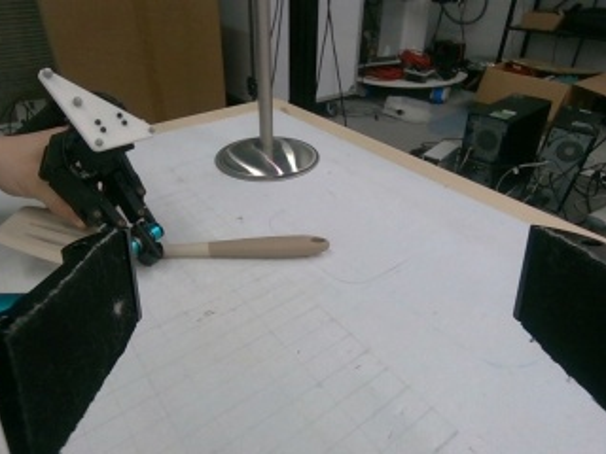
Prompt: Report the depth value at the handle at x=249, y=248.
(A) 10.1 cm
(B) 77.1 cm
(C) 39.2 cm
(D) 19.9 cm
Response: C

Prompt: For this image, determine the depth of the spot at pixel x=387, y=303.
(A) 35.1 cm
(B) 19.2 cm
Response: A

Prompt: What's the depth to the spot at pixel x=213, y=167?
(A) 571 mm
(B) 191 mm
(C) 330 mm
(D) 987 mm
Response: A

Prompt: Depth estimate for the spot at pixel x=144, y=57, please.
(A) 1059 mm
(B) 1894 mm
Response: B

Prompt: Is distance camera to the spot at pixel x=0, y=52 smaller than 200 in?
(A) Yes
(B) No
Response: A

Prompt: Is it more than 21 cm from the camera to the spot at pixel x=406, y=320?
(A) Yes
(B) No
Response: A

